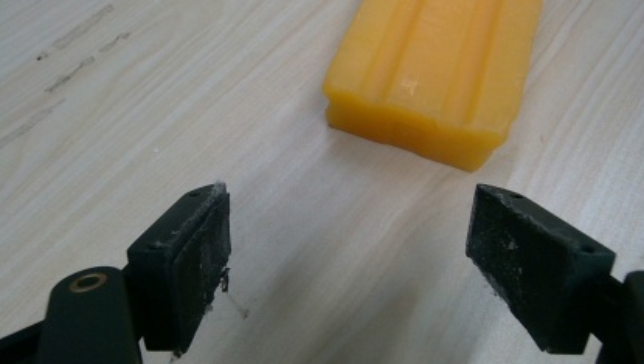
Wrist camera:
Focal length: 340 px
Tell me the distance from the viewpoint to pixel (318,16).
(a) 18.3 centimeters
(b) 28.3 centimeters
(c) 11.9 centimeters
a
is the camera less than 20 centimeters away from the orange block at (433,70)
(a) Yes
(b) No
a
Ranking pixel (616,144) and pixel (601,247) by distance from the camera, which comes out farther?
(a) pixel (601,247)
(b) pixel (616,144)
b
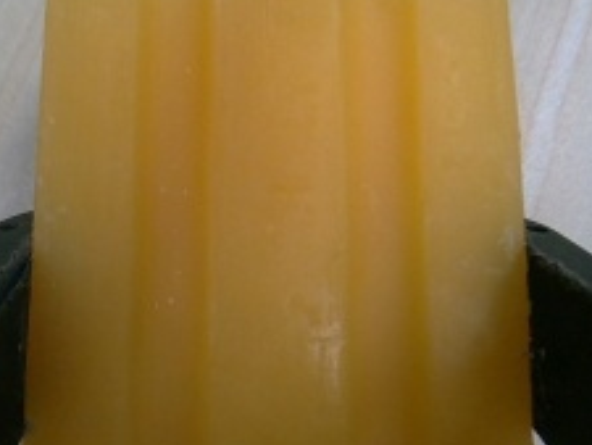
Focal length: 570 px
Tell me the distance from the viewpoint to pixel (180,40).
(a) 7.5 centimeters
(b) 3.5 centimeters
a
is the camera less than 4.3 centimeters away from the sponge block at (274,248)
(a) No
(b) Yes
a
